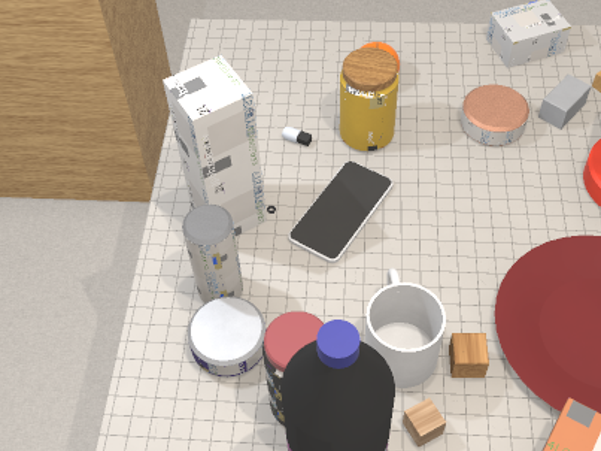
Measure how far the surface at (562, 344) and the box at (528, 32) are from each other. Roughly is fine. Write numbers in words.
forty-six centimetres
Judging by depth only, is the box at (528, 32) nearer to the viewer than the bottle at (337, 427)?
no
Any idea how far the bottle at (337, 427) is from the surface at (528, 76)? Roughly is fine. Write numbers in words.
seventy-one centimetres
